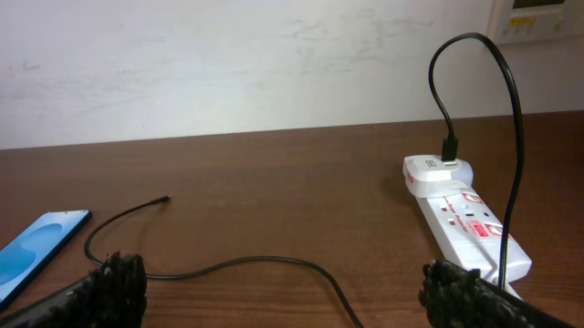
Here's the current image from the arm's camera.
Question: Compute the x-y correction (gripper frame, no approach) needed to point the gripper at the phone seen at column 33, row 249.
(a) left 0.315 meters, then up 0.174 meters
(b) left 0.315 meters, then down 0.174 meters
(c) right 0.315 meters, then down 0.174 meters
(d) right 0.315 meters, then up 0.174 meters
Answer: (b) left 0.315 meters, then down 0.174 meters

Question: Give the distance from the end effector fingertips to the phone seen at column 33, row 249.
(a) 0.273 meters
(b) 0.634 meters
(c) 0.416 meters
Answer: (c) 0.416 meters

